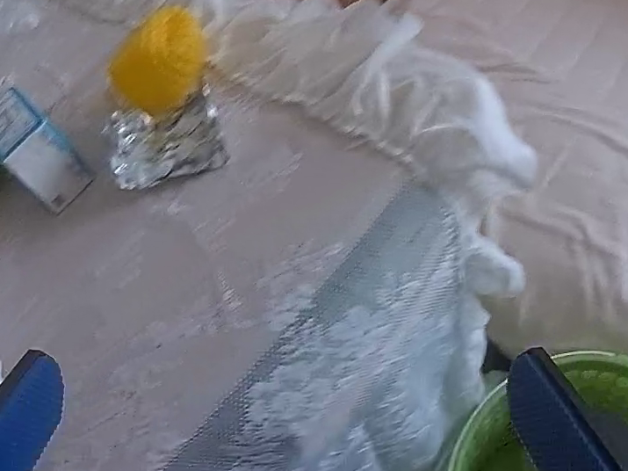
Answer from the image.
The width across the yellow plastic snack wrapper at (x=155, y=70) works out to 0.076 m.
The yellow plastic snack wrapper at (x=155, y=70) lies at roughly 0.361 m from the camera.
